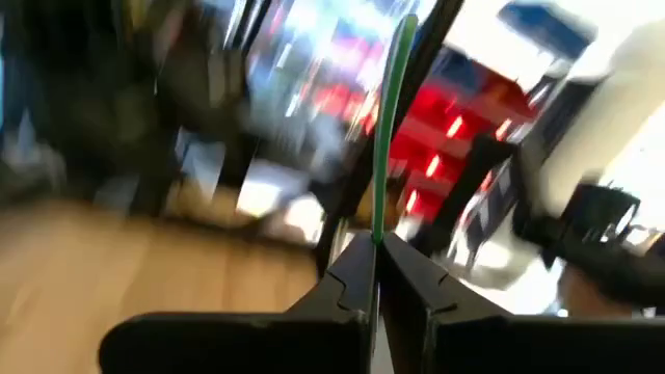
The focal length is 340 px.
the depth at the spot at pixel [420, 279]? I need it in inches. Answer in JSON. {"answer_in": 2.8}
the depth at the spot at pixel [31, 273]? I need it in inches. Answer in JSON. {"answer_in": 18.7}
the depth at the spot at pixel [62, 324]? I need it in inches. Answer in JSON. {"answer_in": 17.0}
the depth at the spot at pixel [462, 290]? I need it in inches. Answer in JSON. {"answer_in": 2.6}
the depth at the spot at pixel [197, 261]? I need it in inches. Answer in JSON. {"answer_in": 24.7}
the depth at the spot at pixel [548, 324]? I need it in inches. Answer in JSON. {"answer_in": 1.3}
